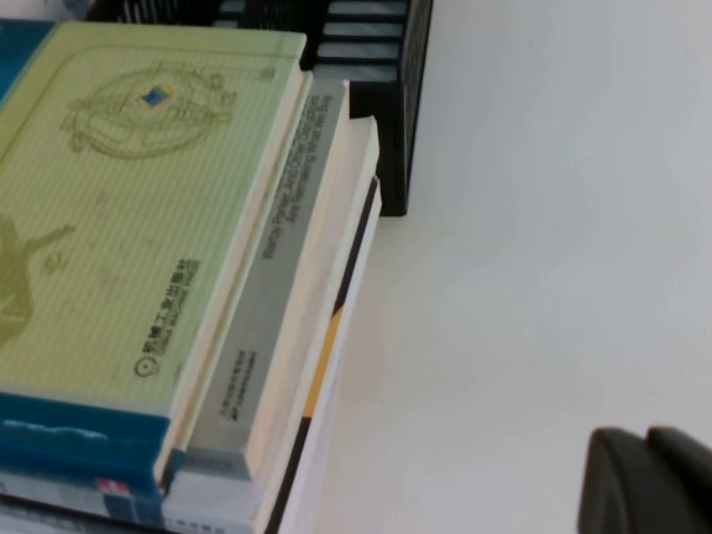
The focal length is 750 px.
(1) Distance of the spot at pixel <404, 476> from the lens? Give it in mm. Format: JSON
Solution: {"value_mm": 330}
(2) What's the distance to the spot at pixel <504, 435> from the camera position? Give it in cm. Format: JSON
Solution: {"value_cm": 33.8}
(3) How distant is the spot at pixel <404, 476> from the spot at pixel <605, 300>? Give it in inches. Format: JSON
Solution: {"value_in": 5.4}
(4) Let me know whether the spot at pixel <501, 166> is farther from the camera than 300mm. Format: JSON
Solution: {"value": true}
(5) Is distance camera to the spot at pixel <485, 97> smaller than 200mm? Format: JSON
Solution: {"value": false}
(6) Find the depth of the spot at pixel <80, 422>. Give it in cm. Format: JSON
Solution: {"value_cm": 21.3}
